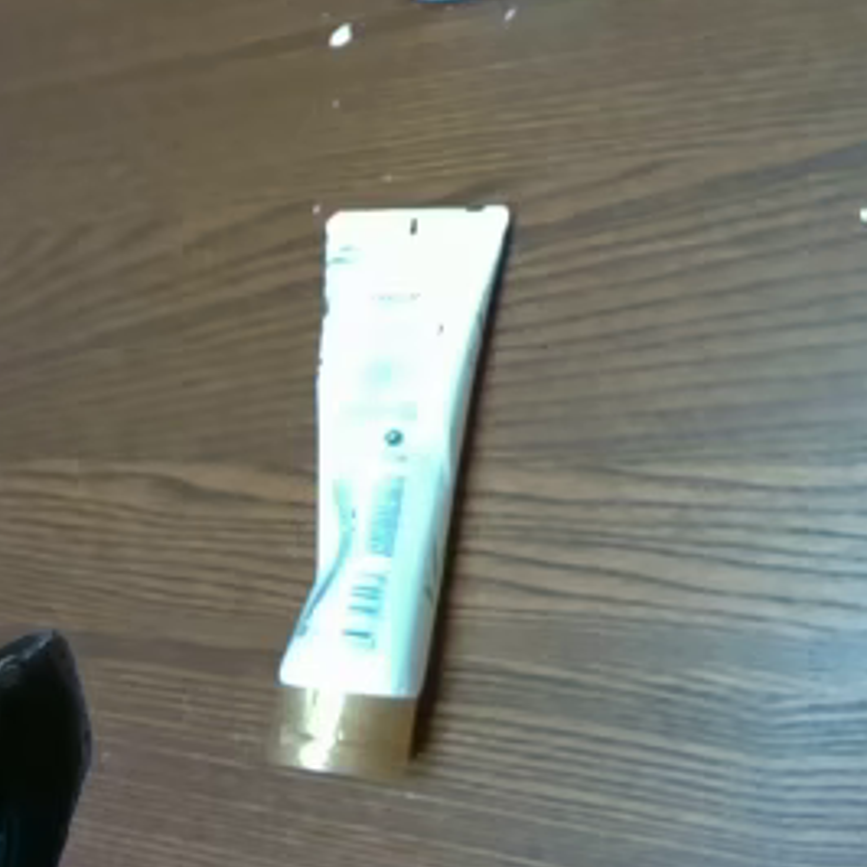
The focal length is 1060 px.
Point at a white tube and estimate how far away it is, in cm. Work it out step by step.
Pixel: (409, 259)
Endpoints: (359, 775), (419, 211)
Size in the image = √((419 − 359)² + (775 − 211)²) = 567 px
Real size ≈ 21.4 cm
Distance from the camera = focal length × real size / size in the image = 1060 × 21.4 / 567 = 40.0 cm
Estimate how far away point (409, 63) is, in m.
0.481
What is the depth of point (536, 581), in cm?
37.8
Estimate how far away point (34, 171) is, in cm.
56.0
